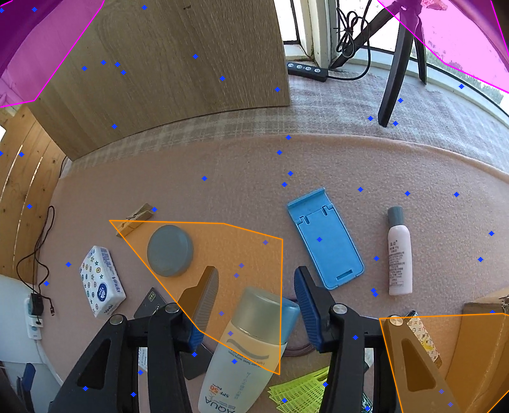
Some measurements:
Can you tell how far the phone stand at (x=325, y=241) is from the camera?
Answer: The phone stand at (x=325, y=241) has a depth from the camera of 14.4 cm.
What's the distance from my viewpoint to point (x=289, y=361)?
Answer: Along the camera's viewing axis, point (x=289, y=361) is 12.4 cm out.
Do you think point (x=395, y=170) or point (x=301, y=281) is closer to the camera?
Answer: Of point (x=395, y=170) and point (x=301, y=281), the one in front from the camera's view is point (x=301, y=281).
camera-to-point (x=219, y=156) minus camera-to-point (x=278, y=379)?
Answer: Relative to point (x=278, y=379), point (x=219, y=156) is further back by 7.6 cm.
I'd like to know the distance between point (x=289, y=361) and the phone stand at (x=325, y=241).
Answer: The segment joining point (x=289, y=361) and the phone stand at (x=325, y=241) has a length of 9.9 cm.
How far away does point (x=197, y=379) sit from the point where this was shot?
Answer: The distance between the lens and point (x=197, y=379) is 13.2 cm.
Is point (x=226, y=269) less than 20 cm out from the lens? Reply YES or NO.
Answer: YES
